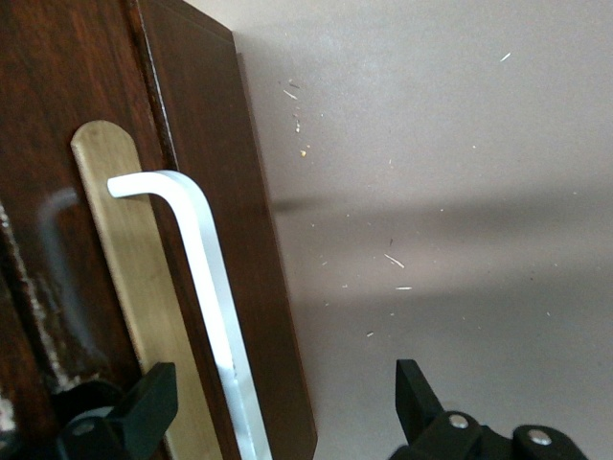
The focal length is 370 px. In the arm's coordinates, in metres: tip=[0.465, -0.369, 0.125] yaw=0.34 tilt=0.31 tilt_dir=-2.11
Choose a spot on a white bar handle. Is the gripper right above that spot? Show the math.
White bar handle: at (206, 278)
Spot straight below the gripper: (337, 266)
Offset right in the picture ≈ -0.023 m
Offset up in the picture ≈ 0.052 m (measured in the arm's xy plane; from this camera angle, the point appears below the landing spot)
Picture right, in the arm's axes = (cos(yaw), sin(yaw)) = (cos(0.34), sin(0.34)) = (0.943, 0.333)
Picture up, in the arm's axes = (-sin(yaw), cos(yaw)) = (-0.333, 0.943)
Move = offset right × picture right + offset up × picture up = -0.023 × (0.943, 0.333) + 0.052 × (-0.333, 0.943) = (-0.039, 0.041) m
Target = tip + move = (0.465, -0.369) + (-0.039, 0.041) = (0.426, -0.328) m
Distance to move = √((-0.039)² + 0.041²) = 0.057 m
Lined up (within 0.02 m)? 0.057 ≥ 0.02, so no
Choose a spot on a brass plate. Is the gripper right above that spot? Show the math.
Brass plate: at (124, 287)
Spot straight below the gripper: (337, 266)
Offset right in the picture ≈ -0.052 m
Offset up in the picture ≈ 0.049 m (measured in the arm's xy plane; from this camera angle, the point appears below the landing spot)
Picture right, in the arm's axes = (cos(yaw), sin(yaw)) = (cos(0.34), sin(0.34)) = (0.943, 0.333)
Picture up, in the arm's axes = (-sin(yaw), cos(yaw)) = (-0.333, 0.943)
Move = offset right × picture right + offset up × picture up = -0.052 × (0.943, 0.333) + 0.049 × (-0.333, 0.943) = (-0.065, 0.029) m
Target = tip + move = (0.465, -0.369) + (-0.065, 0.029) = (0.400, -0.340) m
Distance to move = √((-0.065)² + 0.029²) = 0.071 m
Lined up (within 0.02 m)? 0.071 ≥ 0.02, so no
